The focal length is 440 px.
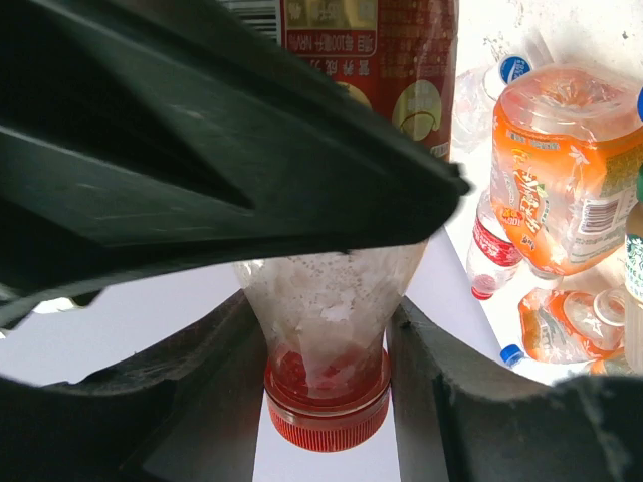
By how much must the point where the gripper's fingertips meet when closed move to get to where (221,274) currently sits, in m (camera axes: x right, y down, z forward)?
(-0.165, 0.037, 0.574)

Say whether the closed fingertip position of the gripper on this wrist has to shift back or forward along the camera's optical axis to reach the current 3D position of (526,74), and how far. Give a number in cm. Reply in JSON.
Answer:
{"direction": "forward", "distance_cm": 15.9}

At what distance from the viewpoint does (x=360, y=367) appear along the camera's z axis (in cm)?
11.3

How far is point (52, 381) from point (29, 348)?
0.06 metres

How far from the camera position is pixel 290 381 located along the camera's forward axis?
0.384 feet

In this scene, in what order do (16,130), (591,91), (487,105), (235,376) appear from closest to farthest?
1. (16,130)
2. (235,376)
3. (591,91)
4. (487,105)

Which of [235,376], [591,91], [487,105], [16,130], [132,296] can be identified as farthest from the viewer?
[132,296]

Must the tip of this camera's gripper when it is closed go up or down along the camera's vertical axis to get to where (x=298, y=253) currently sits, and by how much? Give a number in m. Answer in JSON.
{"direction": "up", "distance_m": 0.017}

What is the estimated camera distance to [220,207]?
0.07 metres

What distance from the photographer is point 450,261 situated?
0.75 m

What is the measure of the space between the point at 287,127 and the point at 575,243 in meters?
0.31

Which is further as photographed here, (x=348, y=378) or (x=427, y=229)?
(x=348, y=378)

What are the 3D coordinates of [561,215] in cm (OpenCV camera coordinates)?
(17.2, -1.8, 30.3)

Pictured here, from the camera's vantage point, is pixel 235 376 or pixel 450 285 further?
pixel 450 285

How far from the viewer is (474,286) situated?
0.59m

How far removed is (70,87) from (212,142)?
0.02 meters

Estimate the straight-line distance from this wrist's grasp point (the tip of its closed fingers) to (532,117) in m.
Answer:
0.22

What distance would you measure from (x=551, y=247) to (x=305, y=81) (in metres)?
0.33

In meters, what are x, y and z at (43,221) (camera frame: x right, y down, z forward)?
(-0.045, -0.003, 0.073)

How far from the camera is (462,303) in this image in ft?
2.45

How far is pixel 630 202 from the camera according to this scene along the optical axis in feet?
0.90

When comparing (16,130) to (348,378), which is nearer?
(16,130)

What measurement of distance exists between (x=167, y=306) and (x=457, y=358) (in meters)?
0.69

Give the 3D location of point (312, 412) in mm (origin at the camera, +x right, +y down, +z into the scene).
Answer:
(-2, 47, 118)

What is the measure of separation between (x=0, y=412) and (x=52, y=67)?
4.3 cm

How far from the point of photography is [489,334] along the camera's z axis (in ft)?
2.45

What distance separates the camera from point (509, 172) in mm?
322
